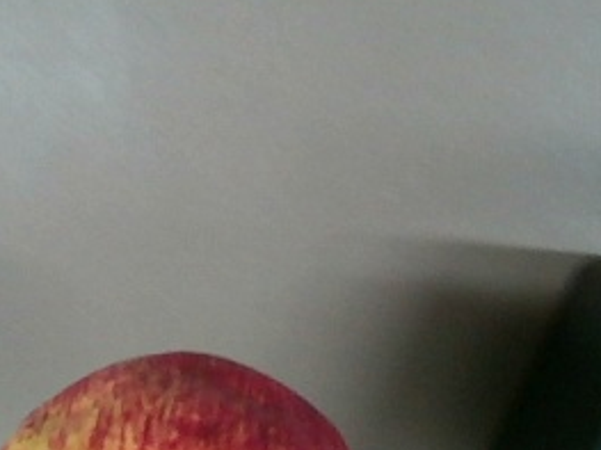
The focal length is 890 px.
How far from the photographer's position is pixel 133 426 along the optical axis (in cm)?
12.7

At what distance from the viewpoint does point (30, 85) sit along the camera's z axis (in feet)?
1.107

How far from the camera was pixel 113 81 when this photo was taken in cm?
33.7

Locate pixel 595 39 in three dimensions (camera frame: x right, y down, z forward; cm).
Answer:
(10.7, -6.7, 33.8)

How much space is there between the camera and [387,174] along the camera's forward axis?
34.3 cm

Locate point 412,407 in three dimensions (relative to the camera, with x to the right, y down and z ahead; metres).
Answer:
(0.044, 0.073, 0.355)

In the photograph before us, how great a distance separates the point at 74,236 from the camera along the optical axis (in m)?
0.345

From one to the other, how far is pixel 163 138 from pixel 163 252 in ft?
0.146

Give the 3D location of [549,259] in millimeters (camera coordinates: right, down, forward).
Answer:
(94, 14, 348)

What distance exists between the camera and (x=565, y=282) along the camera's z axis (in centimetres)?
34.9

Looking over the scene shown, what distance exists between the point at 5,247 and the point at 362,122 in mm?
148

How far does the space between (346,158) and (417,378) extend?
3.59 inches

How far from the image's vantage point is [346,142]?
341 millimetres

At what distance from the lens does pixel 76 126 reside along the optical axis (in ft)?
1.114

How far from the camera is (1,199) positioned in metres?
0.343

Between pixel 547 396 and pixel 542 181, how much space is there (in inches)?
3.16

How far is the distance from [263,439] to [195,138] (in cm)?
22.3

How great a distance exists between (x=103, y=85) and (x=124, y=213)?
0.050 meters
